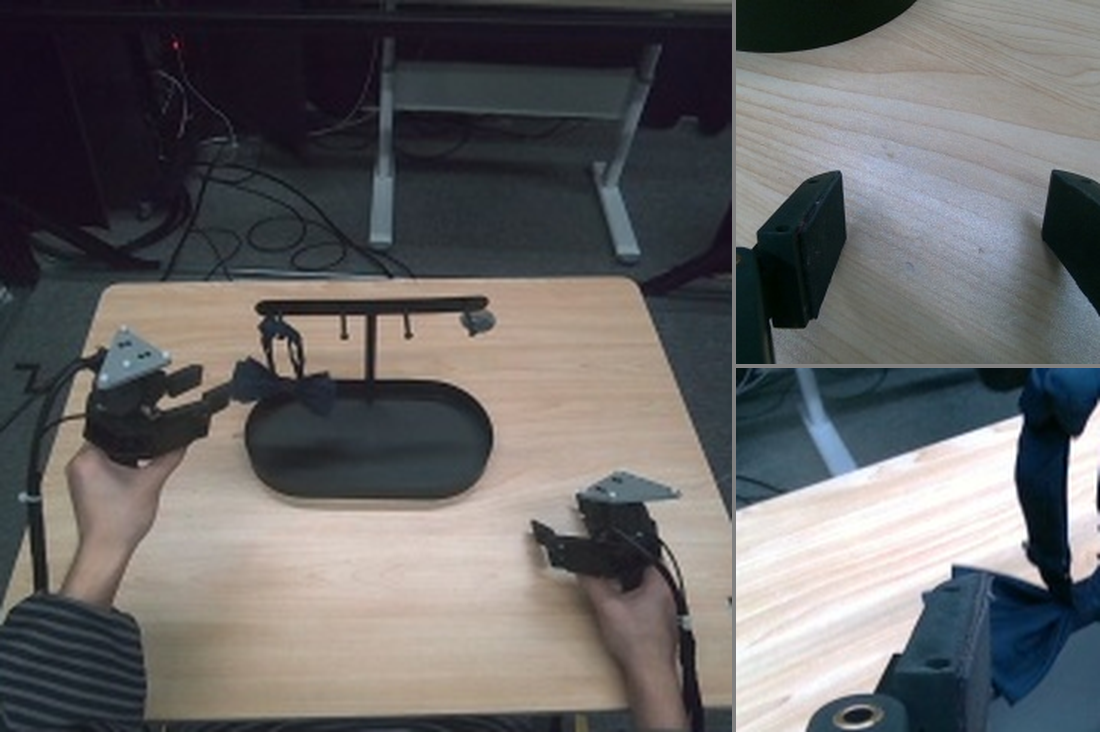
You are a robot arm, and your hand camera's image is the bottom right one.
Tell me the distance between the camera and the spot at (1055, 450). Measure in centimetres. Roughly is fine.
17
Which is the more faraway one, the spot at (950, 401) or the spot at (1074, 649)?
spot at (950, 401)
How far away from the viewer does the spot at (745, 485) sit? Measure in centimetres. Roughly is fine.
162
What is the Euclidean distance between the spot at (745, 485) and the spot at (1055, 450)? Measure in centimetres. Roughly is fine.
153
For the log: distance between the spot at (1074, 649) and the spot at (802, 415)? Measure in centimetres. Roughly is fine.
161
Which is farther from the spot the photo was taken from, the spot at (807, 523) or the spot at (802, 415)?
spot at (802, 415)
